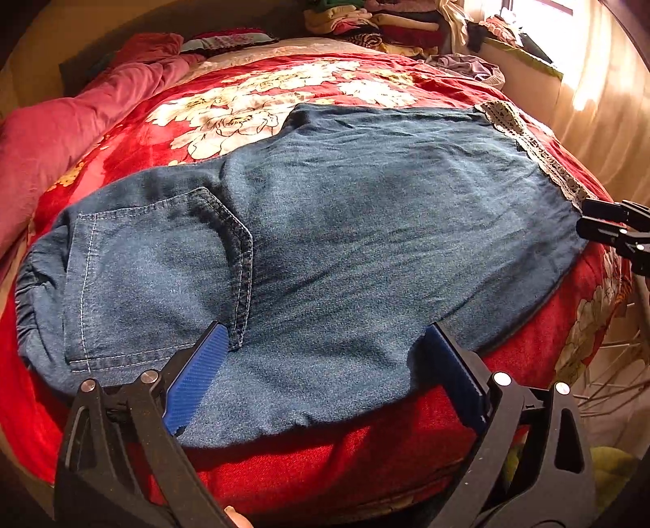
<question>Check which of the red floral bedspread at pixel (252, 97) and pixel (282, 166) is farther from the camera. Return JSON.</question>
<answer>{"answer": "red floral bedspread at pixel (252, 97)"}</answer>
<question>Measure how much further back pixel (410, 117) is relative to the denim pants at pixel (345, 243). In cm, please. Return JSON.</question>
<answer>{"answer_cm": 8.2}</answer>
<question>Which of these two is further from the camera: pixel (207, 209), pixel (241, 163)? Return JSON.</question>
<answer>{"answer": "pixel (241, 163)"}</answer>
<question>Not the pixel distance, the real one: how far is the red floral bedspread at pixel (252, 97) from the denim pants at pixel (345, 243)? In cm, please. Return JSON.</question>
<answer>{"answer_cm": 27.0}</answer>
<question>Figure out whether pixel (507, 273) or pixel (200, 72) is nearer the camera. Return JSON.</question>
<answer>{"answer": "pixel (507, 273)"}</answer>
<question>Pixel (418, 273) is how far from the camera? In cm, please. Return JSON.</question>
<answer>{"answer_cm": 12.0}</answer>
